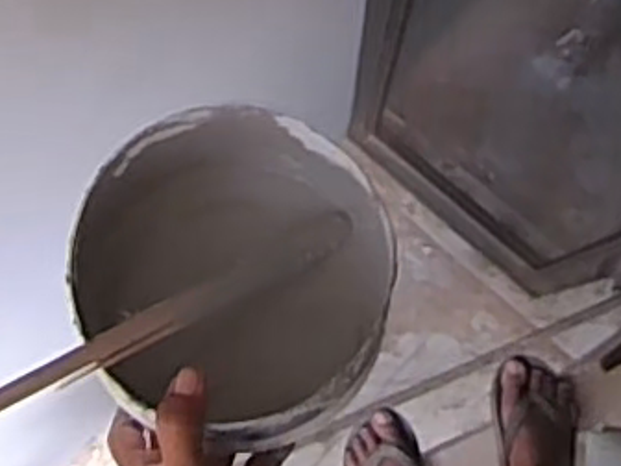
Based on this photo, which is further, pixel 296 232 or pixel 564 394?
pixel 564 394

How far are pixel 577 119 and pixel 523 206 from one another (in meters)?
0.226

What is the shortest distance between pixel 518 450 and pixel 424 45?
4.111 ft

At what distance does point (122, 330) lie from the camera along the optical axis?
1.872 ft

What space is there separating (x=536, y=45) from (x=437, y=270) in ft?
1.791

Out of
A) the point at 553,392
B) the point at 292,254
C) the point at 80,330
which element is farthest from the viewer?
the point at 553,392

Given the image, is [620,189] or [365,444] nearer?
[365,444]

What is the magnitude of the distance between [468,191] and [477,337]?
0.322 m

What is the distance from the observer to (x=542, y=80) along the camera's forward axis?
251.2 centimetres

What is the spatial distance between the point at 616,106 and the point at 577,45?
0.161 meters

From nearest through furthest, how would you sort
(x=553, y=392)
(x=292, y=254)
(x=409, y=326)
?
1. (x=292, y=254)
2. (x=553, y=392)
3. (x=409, y=326)

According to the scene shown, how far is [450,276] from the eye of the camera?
2469 mm

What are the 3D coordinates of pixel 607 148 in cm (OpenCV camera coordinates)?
(65.4, -18.7, 252.4)

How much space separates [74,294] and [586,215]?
207.7 cm

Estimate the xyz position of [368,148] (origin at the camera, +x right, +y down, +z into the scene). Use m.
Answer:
(0.123, -0.181, 2.405)

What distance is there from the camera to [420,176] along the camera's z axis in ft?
8.053

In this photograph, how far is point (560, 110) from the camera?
8.289 feet

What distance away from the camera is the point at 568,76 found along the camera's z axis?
251.5 centimetres

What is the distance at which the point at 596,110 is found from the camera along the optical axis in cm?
252.6

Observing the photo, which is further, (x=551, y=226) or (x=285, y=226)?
(x=551, y=226)

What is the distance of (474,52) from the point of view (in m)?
2.480

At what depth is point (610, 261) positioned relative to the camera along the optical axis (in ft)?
7.674

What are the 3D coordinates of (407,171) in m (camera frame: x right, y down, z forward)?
(0.209, -0.135, 2.449)
